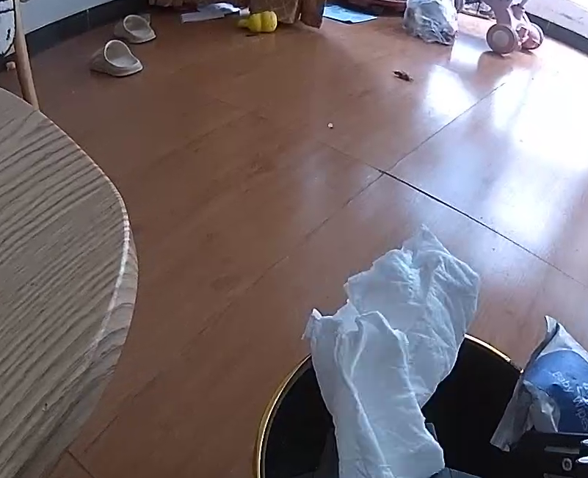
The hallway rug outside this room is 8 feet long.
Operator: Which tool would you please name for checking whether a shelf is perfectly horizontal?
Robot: A spirit level
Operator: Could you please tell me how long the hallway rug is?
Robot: The hallway rug is 8 feet long.
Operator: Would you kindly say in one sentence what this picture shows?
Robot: It shows a crumpled white item above a dark, gold-rimmed round container in a room with a glossy brown floor and a few things scattered at the back.
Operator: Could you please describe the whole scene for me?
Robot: This is an indoor room with a shiny reddish-brown floor and the rounded edge of a wood-grain table on the left. In the foreground, a crumpled white item is above a dark round container with a gold-coloured rim, next to a blue and white wrapper. Pale slip-on shoes, a yellow object, a clear plastic bag and something pink with wheels are in the background.
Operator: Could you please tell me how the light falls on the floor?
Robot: Bright light reflects off the glossy floor, mostly towards the upper right.
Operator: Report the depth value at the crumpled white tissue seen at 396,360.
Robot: 0.102 m
